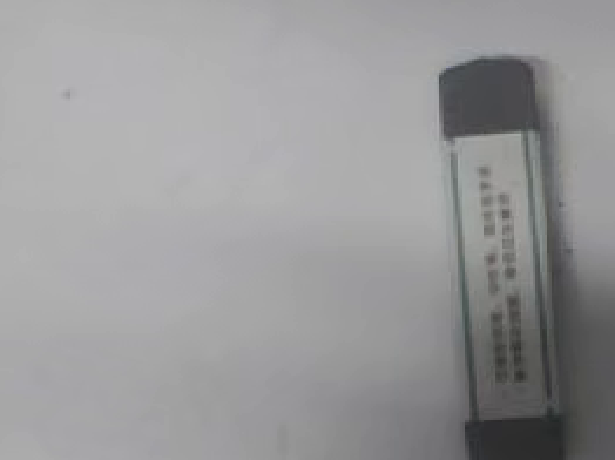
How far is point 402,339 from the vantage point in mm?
192

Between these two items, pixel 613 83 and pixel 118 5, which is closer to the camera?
pixel 613 83

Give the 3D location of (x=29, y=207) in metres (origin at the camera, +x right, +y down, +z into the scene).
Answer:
(-0.047, -0.004, 0.209)

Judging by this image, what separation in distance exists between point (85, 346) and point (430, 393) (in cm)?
6.0

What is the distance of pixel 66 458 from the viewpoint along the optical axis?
20.5 centimetres

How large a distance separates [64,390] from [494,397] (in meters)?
0.07

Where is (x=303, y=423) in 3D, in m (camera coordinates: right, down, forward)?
(-0.001, 0.033, 0.195)

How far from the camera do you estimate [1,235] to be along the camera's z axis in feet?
0.69

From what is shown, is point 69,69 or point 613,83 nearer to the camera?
point 613,83

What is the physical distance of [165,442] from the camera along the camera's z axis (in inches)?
7.91

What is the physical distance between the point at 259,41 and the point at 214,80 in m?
0.01

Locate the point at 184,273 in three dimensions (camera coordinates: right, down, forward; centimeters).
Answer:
(-2.1, 0.7, 20.2)

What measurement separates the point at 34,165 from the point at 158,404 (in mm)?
47

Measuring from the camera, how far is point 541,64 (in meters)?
0.19

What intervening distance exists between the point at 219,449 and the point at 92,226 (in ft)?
0.14

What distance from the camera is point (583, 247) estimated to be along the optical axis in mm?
186

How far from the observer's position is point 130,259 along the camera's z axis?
8.04 inches

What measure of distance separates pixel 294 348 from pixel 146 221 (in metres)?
0.03

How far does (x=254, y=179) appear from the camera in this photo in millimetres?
200

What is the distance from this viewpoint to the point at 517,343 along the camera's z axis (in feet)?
0.60
